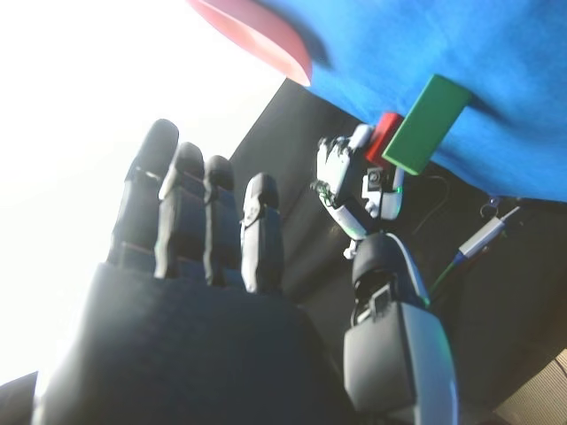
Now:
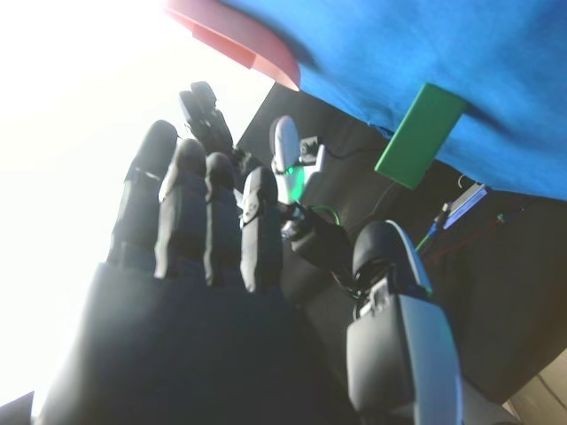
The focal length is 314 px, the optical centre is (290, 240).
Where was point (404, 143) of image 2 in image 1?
[411, 130]
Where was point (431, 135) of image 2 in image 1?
[436, 123]
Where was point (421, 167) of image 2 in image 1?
[426, 154]
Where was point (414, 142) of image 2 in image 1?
[420, 129]
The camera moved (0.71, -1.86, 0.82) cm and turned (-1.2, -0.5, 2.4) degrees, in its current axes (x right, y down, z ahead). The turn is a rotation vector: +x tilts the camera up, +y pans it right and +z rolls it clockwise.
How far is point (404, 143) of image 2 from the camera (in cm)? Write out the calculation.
Same point in image 1: (411, 130)
Lens distortion: small
Corrected for the turn = (411, 130) rotated by (1.2, 0.5, -2.4) degrees = (410, 117)
Shift in y = 117 - 143 = -26 px
Pixels from centre = 117 - 240 = -123 px
Depth = (focal length × move down - pixels from centre × move ahead) / shift = (314 × (-1.86) - (-123) × 0.82) / (-26) = (-584.04 - (-100.86)) / (-26) = -483.18 / (-26) = 18.6 cm
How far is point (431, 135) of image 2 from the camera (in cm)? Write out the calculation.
Same point in image 1: (436, 123)
Lens distortion: too large to triangulate
Depth ≈ 17.3 cm
